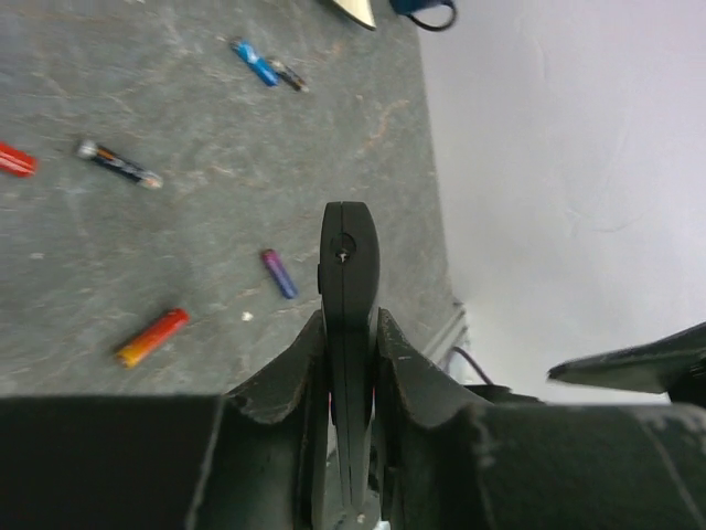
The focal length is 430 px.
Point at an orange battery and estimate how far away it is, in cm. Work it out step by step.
Position in the image: (152, 337)
Opposite edges: (121, 362), (186, 312)
Size in the image = √((186 − 121)² + (362 − 312)²) = 82 px
Actual size ≈ 4.2 cm
Distance = focal length × actual size ÷ size in the image = 430 × 4.2 ÷ 82 = 22.0 cm
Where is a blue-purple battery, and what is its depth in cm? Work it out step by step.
Position in the image: (270, 258)
Opposite edges: (265, 249), (293, 298)
Size in the image = √((293 − 265)² + (298 − 249)²) = 56 px
Actual size ≈ 4.5 cm
Distance = focal length × actual size ÷ size in the image = 430 × 4.5 ÷ 56 = 34.6 cm
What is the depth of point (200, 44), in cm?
27.9
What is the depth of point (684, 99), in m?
0.560
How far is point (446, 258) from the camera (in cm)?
70.7
